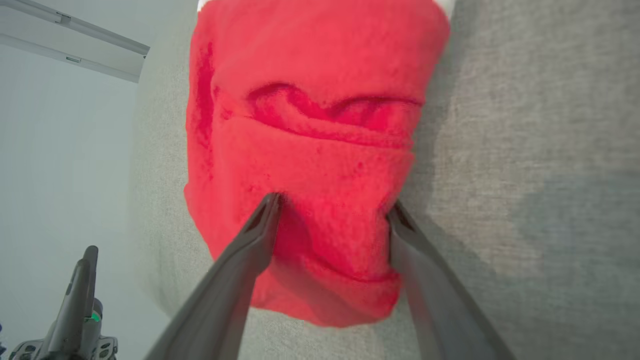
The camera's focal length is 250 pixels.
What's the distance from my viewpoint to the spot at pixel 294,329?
about 14.4 centimeters
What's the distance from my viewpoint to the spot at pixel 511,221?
about 8.2 centimeters
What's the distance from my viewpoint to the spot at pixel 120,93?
about 83.4 centimeters
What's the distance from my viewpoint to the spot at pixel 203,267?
about 23.2 centimeters
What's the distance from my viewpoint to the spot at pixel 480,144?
about 8.8 centimeters
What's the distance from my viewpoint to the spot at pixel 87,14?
about 72.1 centimeters
